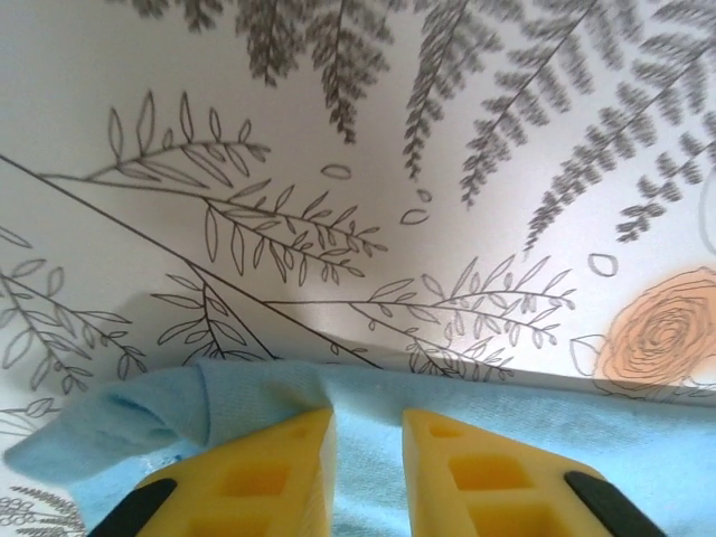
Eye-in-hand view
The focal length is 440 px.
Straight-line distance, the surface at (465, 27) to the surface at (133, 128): 5.2cm.
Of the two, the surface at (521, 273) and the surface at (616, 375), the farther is the surface at (616, 375).
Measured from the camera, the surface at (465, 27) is 6.5cm away.
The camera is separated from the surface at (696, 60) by 7.5cm.
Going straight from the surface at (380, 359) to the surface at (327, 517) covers 3.2cm.
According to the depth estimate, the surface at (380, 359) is 9.6cm from the camera.
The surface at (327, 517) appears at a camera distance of 7.6cm.
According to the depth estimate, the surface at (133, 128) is 6.3cm from the camera.
